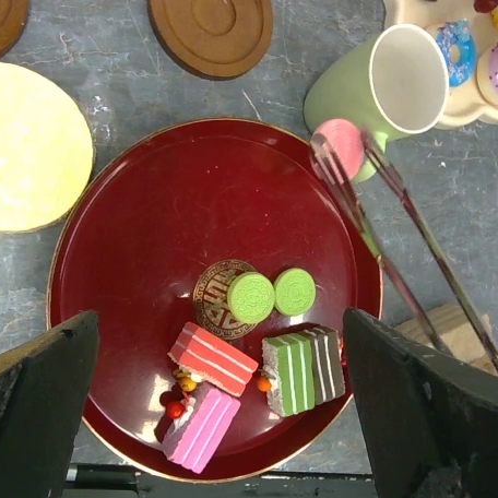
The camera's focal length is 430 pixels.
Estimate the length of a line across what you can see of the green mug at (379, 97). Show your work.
Real size ≈ 7.7 cm
Opposite edges: (352, 50), (402, 136)
Size in pixels = √((402 - 352)² + (136 - 50)²) = 99 px
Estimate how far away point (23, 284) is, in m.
0.312
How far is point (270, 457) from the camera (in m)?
0.380
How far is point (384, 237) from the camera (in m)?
0.450
